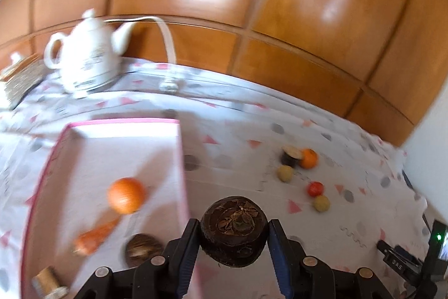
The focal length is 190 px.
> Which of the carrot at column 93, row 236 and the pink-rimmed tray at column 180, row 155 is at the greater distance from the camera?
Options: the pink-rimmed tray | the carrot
the pink-rimmed tray
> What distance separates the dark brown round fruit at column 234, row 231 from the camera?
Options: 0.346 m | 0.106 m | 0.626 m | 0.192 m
0.106 m
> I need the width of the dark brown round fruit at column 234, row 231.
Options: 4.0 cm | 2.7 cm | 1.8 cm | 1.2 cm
4.0 cm
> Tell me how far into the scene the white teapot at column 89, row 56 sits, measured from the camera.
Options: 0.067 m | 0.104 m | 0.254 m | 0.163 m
0.254 m
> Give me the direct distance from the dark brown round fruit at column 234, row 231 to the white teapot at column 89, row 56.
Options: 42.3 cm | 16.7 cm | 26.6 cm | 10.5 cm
42.3 cm
